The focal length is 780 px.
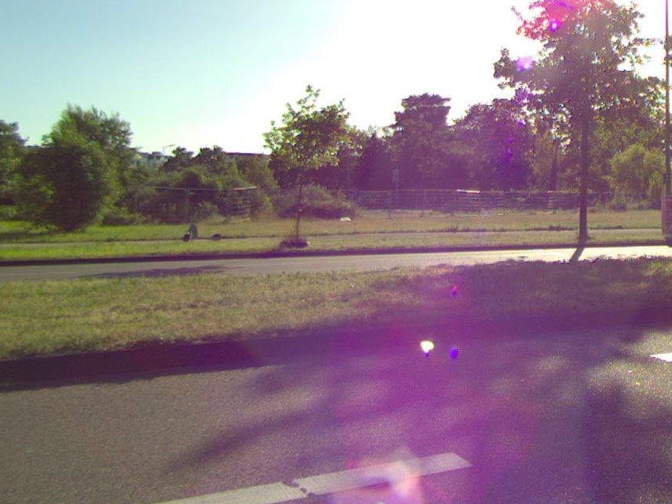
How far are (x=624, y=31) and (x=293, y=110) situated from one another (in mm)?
10643

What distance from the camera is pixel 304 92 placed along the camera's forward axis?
22.4 metres

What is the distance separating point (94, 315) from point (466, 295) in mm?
3604

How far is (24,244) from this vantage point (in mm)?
22888

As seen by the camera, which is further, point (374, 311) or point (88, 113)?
point (88, 113)

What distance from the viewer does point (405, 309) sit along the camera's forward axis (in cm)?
765

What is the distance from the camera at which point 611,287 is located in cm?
873

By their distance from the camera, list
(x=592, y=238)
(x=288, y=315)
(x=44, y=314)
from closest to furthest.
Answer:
(x=288, y=315) < (x=44, y=314) < (x=592, y=238)

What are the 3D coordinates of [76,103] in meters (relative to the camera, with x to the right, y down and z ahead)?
(-25.19, -14.41, 83.50)

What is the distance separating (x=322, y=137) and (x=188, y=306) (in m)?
14.5

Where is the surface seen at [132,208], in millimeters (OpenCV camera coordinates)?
(-9430, -2078, 39951)

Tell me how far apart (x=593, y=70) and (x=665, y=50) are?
8.10 metres

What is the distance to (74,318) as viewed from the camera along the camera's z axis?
301 inches

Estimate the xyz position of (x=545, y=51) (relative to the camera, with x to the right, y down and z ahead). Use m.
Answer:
(6.74, -6.25, 24.20)

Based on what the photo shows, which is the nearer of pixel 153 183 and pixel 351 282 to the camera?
pixel 351 282

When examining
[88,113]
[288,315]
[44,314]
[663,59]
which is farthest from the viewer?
[88,113]

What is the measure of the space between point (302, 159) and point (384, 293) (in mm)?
14498

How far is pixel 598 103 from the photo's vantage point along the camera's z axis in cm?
2563

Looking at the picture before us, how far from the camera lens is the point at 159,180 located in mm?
51733

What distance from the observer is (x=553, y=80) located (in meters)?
26.5

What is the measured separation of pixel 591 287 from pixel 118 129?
8134cm

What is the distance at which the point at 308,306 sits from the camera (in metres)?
7.91

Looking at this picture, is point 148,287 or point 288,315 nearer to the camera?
point 288,315
